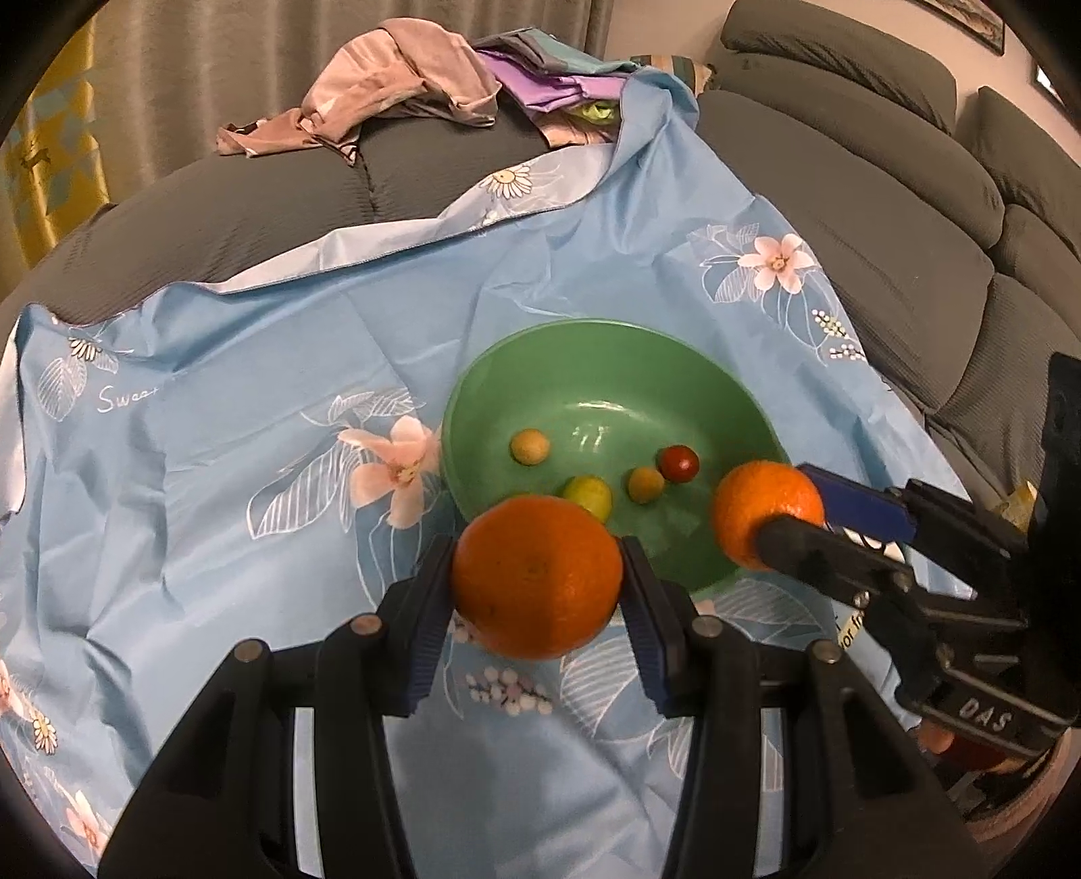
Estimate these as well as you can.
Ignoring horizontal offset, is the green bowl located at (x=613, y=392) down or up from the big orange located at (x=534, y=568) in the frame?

Up.

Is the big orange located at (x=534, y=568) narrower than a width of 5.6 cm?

Yes.

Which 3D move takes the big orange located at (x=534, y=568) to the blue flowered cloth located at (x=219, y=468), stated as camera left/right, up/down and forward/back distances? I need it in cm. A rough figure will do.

26 cm left, 1 cm up, 17 cm forward.

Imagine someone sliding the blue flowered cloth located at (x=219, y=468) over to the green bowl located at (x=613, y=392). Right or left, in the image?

Right.

